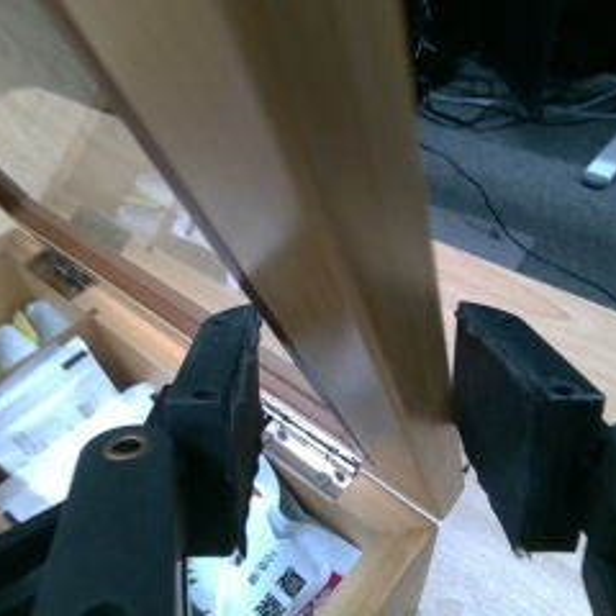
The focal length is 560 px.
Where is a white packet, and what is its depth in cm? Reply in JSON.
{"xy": [286, 578], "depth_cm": 16.0}
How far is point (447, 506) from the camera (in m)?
0.153
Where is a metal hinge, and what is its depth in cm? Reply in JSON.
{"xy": [296, 442], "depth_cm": 17.0}
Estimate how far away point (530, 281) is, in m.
0.318
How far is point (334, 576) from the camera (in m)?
0.164
